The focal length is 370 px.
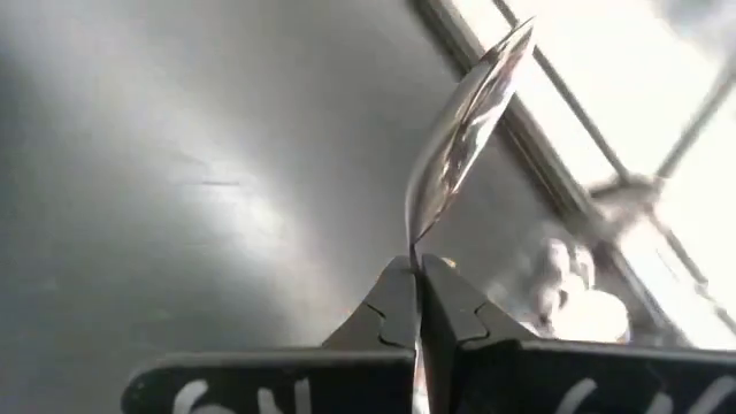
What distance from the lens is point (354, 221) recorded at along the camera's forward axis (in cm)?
30.5

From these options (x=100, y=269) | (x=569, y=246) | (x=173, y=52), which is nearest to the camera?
(x=100, y=269)

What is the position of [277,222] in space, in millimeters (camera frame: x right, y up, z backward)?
(-71, -11, -279)

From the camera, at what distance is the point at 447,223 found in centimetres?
34.2

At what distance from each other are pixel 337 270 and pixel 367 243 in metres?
0.034

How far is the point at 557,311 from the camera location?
34.0 centimetres

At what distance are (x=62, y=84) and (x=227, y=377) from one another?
11.57 inches

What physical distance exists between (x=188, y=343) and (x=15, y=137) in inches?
6.41

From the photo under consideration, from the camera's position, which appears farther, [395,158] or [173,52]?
[395,158]

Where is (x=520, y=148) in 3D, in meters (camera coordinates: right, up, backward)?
(0.151, 0.061, -0.383)

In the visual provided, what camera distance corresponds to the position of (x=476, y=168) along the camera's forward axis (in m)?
0.370

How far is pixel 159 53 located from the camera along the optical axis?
0.270 meters

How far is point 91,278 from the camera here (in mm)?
225

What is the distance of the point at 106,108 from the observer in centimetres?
24.8

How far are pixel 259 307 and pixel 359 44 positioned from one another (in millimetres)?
247

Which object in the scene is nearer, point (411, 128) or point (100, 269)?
point (100, 269)

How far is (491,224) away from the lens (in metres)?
0.361
